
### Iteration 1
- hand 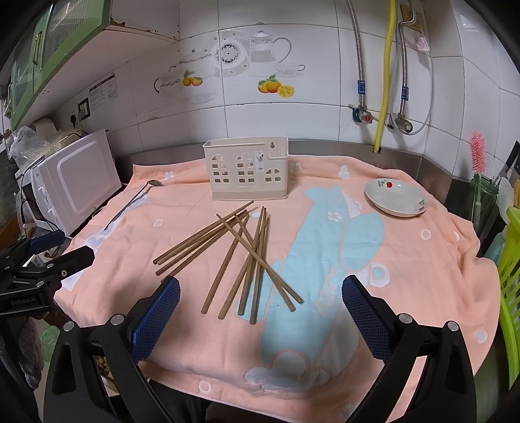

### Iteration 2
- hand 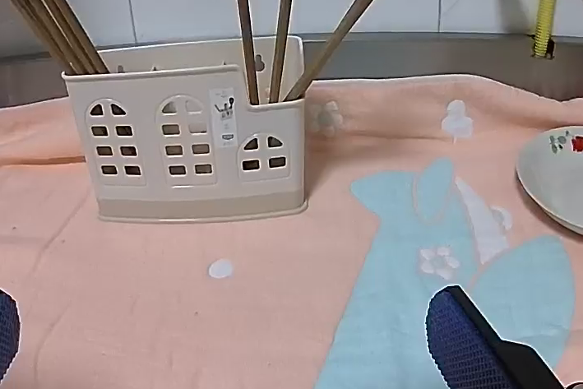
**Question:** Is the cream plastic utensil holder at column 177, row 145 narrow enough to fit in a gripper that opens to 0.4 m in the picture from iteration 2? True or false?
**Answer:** True

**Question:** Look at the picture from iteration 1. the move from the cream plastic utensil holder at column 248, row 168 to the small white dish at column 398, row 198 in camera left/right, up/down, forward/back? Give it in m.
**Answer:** Right 0.401 m, then down 0.059 m, then forward 0.005 m

